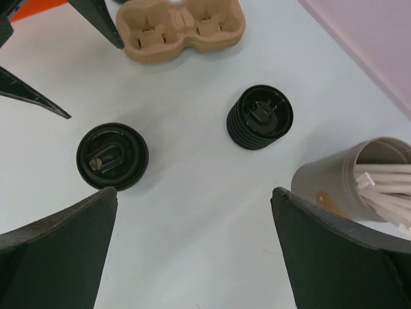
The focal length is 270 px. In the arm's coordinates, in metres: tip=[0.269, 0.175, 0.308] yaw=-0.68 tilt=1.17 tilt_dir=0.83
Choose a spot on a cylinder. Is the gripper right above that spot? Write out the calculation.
Cylinder: pixel (357, 184)
Where the gripper would land: (170, 222)
Gap right in the picture ≈ 0.211 m
Gap up in the picture ≈ 0.035 m
Picture right, in the arm's axes = (cos(yaw), sin(yaw)) = (cos(-0.68), sin(-0.68)) = (0.778, -0.629)
Picture up, in the arm's axes = (-sin(yaw), cos(yaw)) = (0.629, 0.778)
Move = gap right × picture right + gap up × picture up = 0.211 × (0.778, -0.629) + 0.035 × (0.629, 0.778) = (0.186, -0.105) m
New position = tip + move = (0.269, 0.175) + (0.186, -0.105) = (0.455, 0.070) m
Distance to move = √(0.186² + (-0.105)²) = 0.214 m
Lined up (within 0.02 m)? 0.214 ≥ 0.02, so no
